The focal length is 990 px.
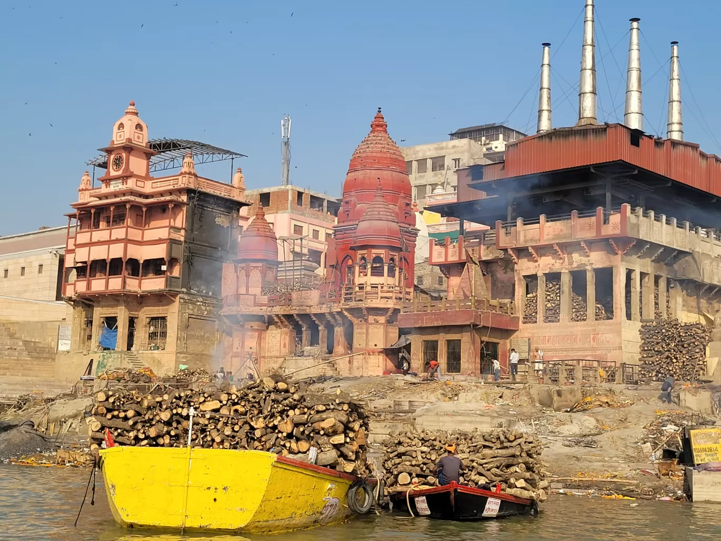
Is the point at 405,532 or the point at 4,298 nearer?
the point at 405,532

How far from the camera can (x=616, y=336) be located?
39.9m

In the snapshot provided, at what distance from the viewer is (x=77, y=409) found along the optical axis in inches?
1618

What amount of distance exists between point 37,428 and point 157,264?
64.9 feet

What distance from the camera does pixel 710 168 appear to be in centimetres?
4806

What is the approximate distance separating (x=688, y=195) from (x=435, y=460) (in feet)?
104

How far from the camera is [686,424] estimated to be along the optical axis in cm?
2877

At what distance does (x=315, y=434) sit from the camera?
19.3 metres

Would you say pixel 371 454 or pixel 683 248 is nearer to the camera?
pixel 371 454

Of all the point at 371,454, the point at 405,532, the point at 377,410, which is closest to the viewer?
the point at 405,532

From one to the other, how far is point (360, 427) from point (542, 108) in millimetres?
36482

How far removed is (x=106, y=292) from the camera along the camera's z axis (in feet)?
187

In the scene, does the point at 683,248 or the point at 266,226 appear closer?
the point at 683,248

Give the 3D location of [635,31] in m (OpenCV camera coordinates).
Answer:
(13.11, -11.35, 47.34)

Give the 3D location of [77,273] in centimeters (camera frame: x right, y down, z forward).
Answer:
(-1718, 21, 6031)

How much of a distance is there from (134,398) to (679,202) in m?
33.5

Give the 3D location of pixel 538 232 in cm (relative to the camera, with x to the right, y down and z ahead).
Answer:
(777, -166, 4331)

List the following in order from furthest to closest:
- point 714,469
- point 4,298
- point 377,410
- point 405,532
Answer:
point 4,298
point 377,410
point 714,469
point 405,532

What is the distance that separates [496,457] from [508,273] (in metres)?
26.0

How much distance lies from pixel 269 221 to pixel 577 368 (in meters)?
45.2

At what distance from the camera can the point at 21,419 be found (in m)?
36.8

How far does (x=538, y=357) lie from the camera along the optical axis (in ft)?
137

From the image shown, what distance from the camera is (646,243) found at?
41250 mm
